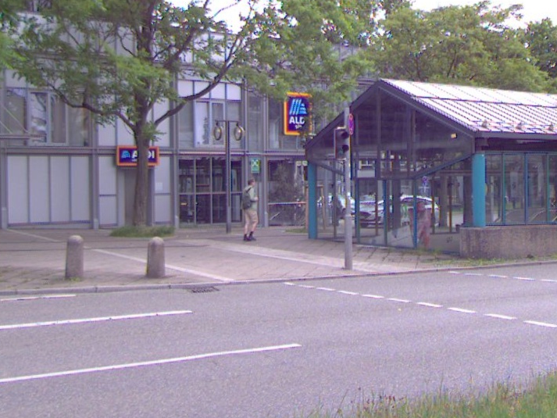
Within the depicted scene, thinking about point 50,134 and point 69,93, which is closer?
point 69,93

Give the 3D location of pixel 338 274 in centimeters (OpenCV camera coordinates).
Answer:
(119, 123, 1505)

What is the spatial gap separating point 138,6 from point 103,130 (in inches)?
227

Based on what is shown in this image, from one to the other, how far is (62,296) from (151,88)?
49.3 ft

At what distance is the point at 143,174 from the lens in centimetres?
3169

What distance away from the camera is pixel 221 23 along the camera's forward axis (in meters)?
28.2

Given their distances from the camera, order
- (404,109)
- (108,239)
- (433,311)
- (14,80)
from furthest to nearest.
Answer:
(14,80), (108,239), (404,109), (433,311)

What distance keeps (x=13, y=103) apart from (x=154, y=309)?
816 inches

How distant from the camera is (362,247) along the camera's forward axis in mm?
19747

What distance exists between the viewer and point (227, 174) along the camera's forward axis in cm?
2795

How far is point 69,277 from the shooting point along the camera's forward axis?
13.5 meters

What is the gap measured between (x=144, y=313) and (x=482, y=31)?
96.0 feet

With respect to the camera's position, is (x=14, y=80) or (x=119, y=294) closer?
(x=119, y=294)

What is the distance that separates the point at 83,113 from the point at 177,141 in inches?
155

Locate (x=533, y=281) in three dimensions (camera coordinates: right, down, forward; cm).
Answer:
(427, 117, 1265)

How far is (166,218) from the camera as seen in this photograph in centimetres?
3177

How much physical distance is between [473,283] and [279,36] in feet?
54.7

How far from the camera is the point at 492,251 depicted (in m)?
18.2

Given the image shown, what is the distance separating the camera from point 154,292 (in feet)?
39.8

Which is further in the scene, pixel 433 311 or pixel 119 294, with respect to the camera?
pixel 119 294

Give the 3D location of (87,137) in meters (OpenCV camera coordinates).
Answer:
(-7.26, -2.66, 29.89)

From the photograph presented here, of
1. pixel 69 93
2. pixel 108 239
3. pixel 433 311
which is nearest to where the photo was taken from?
pixel 433 311

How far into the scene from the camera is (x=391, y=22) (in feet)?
98.8
